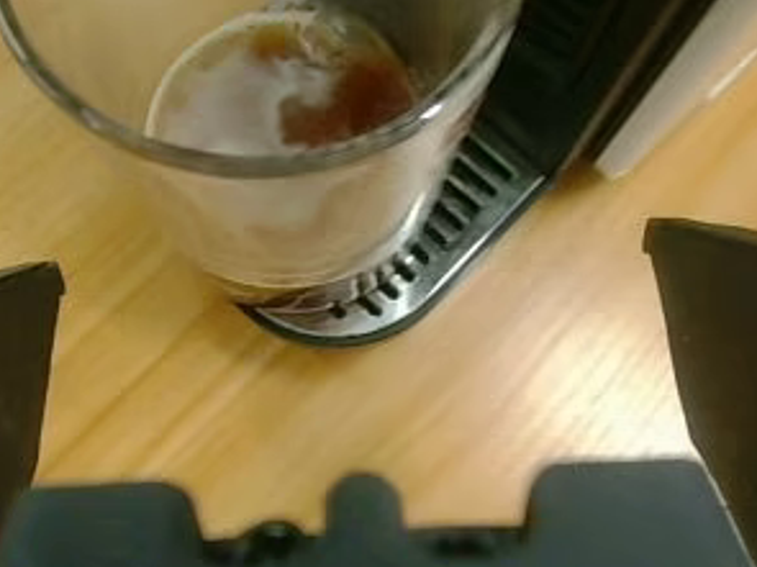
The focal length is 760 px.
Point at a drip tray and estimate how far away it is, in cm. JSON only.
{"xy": [488, 188], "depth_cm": 18.4}
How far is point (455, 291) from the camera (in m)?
0.202
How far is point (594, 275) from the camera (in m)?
0.204
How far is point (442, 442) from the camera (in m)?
0.191
